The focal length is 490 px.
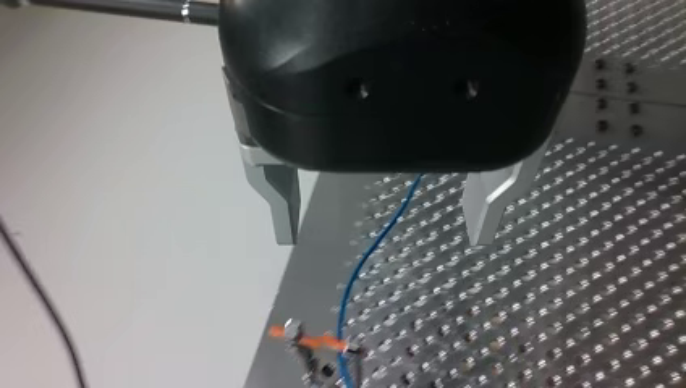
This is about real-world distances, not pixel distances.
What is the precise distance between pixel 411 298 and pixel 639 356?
0.544 ft

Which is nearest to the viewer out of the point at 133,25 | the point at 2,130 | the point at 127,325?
the point at 127,325

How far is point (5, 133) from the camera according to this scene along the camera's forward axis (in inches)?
20.87

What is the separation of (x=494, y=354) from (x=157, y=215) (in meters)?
0.312

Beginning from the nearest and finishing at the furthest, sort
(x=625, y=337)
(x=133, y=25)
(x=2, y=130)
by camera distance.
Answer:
(x=625, y=337), (x=2, y=130), (x=133, y=25)

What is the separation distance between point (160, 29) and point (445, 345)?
1.725 feet

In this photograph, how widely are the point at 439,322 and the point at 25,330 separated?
330 millimetres

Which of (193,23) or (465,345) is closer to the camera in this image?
(465,345)

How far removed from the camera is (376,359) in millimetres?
356

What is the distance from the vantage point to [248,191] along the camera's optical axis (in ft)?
1.524

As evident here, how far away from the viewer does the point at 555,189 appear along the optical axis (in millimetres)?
437

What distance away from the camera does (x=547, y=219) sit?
420 mm

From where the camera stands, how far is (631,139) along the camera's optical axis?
18.34 inches

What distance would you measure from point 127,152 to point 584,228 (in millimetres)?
439

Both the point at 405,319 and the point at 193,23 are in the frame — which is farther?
the point at 193,23

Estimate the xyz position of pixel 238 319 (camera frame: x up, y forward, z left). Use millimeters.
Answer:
(-87, 388, 87)

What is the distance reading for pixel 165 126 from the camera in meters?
0.523

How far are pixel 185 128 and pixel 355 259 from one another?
0.813 ft

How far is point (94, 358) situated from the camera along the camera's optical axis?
37.5 cm

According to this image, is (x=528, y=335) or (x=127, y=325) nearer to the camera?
(x=528, y=335)

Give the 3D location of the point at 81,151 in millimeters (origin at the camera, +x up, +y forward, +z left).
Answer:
(60, 507, 274)

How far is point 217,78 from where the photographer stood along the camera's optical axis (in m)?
0.571

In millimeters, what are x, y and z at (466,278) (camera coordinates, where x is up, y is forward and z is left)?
(-55, 391, -94)
